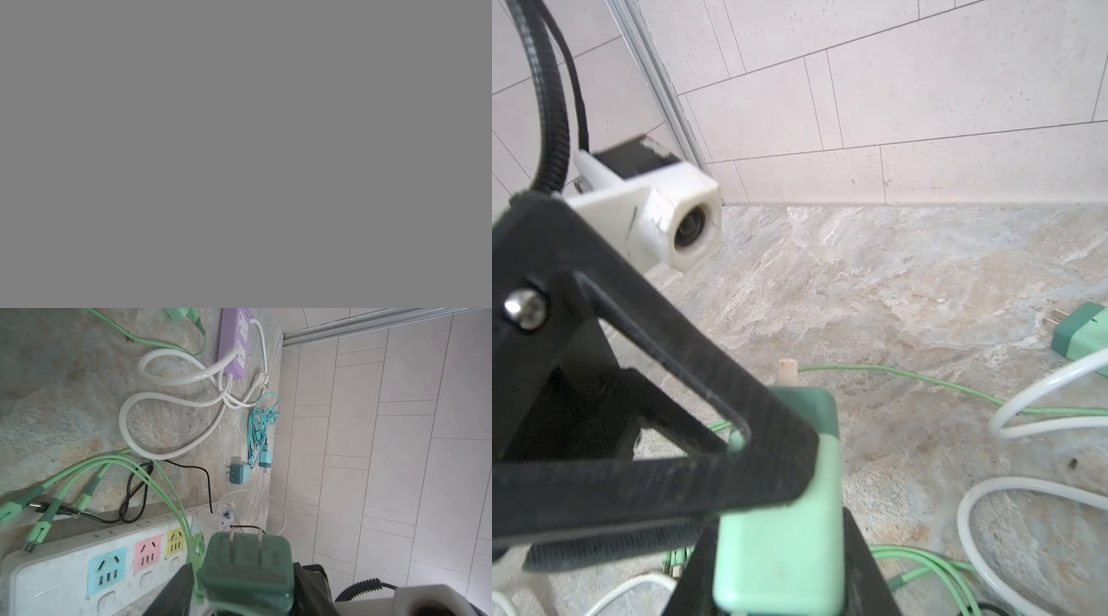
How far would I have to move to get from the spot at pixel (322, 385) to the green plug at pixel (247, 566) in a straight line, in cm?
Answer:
69.5 centimeters
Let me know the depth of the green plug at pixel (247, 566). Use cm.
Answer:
7.8 centimeters
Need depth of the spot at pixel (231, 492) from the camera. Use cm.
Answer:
42.3 centimeters
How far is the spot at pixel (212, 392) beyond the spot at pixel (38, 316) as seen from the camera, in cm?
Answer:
19.5 centimeters
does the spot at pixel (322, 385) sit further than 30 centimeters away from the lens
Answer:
Yes
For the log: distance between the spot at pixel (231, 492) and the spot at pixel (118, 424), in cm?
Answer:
27.2 centimeters
